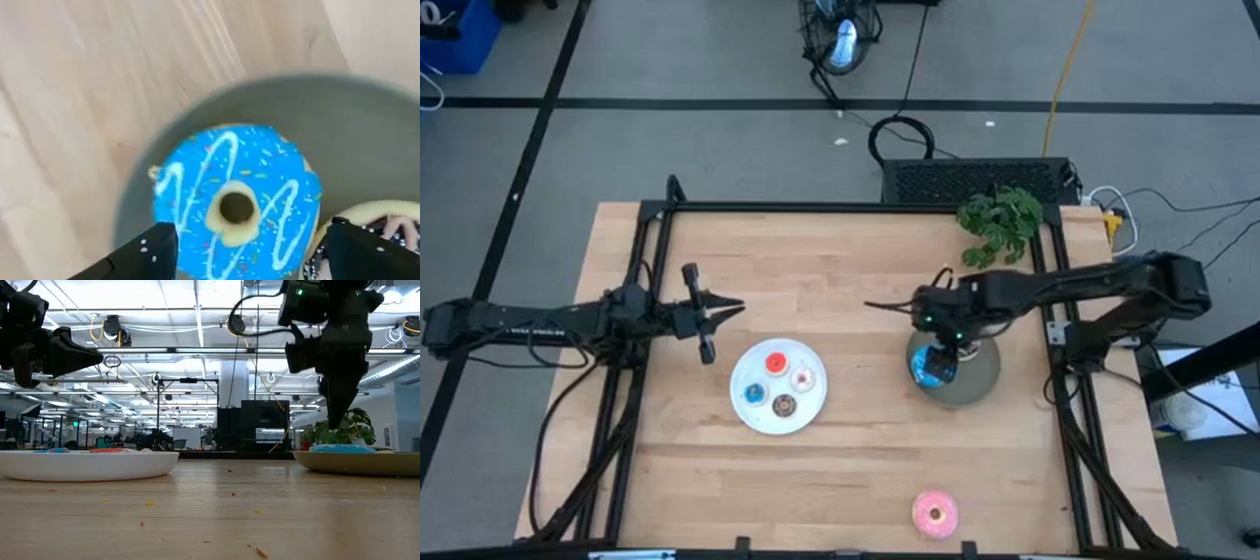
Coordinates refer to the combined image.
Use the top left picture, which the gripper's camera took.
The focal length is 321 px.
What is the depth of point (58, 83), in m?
0.195
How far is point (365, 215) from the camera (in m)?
0.154
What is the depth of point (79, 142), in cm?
19.8
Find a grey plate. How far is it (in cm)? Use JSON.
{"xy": [398, 143], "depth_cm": 16.1}
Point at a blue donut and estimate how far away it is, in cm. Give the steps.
Position in the image: (235, 205)
Edges: (153, 207), (319, 207)
Size in the image = 319 - 153 = 166 px
Physical size: about 8.3 cm
Distance from the camera = focal length * physical size / size in the image = 321 * 8.3 / 166 = 16.1 cm
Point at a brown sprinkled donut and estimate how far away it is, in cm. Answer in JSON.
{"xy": [419, 239], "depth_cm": 14.7}
